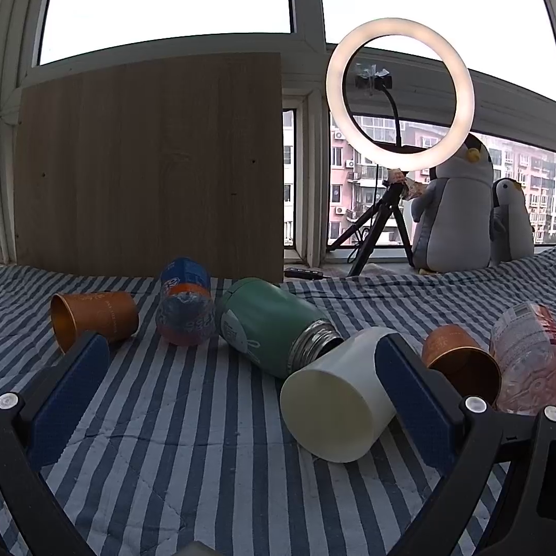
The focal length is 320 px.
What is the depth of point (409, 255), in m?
0.588
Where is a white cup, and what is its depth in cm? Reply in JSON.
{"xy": [335, 407], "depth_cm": 17.1}
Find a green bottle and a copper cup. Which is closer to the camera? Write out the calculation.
Green bottle: at (274, 327), depth: about 26.4 cm
Copper cup: at (107, 313), depth: about 30.8 cm
Comparison: 26.4 < 30.8
Closer to the camera: green bottle
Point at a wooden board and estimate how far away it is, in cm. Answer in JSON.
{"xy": [141, 165], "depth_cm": 53.2}
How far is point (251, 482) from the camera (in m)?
0.163
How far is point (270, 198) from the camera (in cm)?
52.9
